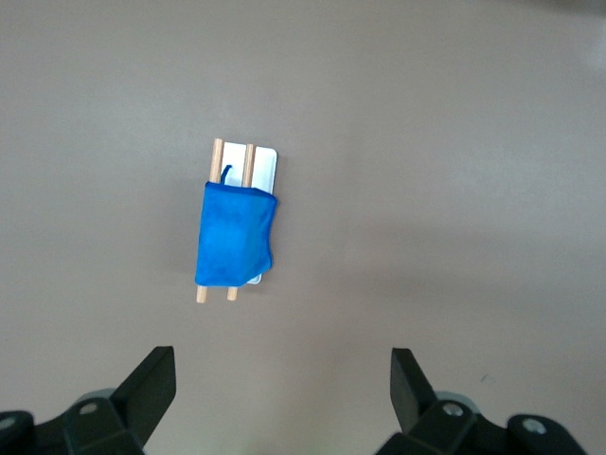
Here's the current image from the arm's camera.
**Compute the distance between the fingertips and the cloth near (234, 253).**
About 0.398m.

